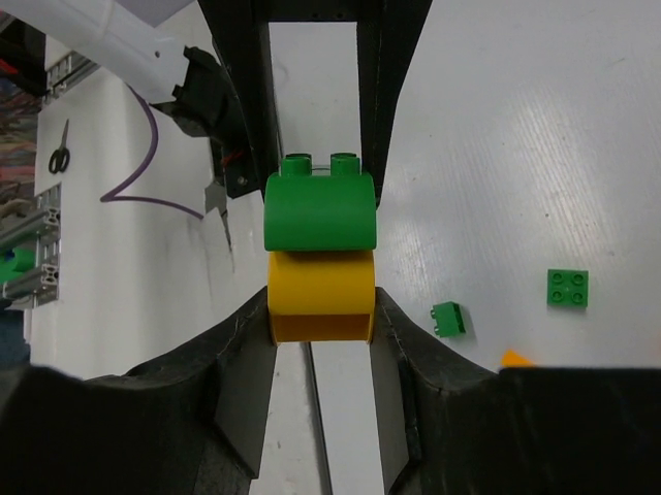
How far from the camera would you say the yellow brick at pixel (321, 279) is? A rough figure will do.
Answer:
0.12 m
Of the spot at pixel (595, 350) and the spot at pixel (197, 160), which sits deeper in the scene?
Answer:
the spot at pixel (197, 160)
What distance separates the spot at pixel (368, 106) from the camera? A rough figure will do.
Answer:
0.13 m
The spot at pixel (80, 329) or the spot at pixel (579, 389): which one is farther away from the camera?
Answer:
the spot at pixel (80, 329)
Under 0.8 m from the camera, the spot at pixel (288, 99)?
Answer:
yes
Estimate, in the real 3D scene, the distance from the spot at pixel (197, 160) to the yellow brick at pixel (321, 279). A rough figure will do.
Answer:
0.59 m
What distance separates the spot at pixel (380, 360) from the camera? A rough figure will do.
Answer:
0.10 m
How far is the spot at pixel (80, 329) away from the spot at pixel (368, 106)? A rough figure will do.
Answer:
0.75 m
